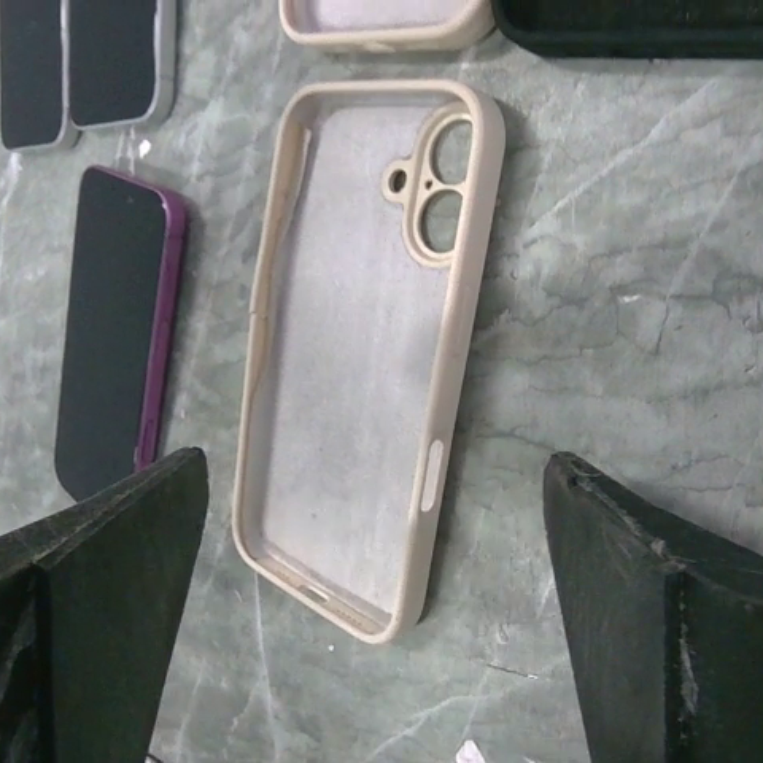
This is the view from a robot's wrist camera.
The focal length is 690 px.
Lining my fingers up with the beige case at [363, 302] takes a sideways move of 6 millimetres to the left.
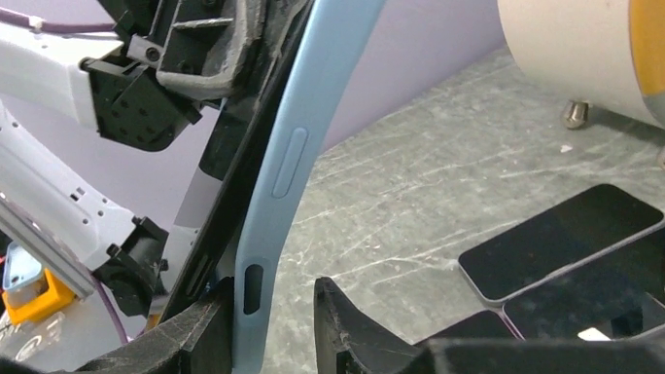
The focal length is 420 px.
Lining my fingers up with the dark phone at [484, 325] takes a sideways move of 153 millimetres to the right.
